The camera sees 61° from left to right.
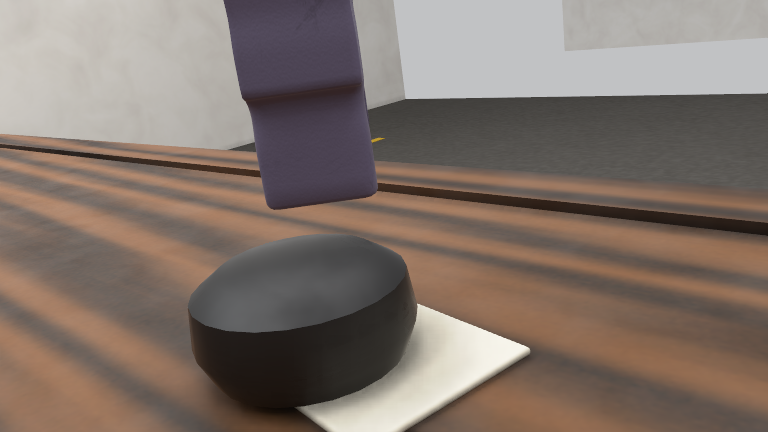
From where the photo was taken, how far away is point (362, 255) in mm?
224

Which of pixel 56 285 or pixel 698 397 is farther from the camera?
pixel 56 285

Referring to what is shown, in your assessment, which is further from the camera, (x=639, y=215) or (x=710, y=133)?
(x=710, y=133)

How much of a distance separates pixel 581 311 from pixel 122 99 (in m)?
5.277

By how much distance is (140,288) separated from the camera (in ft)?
1.085

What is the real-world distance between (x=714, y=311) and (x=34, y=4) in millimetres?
5162

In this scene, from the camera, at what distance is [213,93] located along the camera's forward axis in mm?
5578

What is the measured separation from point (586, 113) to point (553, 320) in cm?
518.0

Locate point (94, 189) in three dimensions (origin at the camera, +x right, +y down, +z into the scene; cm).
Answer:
(-25.7, -2.4, 58.3)

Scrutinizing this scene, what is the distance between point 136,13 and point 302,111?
542.4cm

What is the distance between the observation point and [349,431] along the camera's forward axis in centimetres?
18.9

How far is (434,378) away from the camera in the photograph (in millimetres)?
209

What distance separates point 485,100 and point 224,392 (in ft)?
21.153

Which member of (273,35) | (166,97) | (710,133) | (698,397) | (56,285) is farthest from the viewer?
(166,97)

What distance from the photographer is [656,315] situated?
0.771ft

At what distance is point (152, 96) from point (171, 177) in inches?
195.36

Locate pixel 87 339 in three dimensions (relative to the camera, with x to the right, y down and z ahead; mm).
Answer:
(-127, 53, 281)

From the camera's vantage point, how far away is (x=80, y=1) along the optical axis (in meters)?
4.711

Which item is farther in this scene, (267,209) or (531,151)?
(531,151)

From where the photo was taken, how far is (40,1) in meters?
4.520

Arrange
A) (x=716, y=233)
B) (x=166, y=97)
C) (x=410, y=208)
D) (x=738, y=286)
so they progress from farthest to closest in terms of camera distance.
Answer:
(x=166, y=97), (x=410, y=208), (x=716, y=233), (x=738, y=286)

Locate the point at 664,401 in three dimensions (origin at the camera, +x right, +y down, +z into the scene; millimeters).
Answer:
(80, 53, 187)

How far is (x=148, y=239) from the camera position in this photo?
412 mm
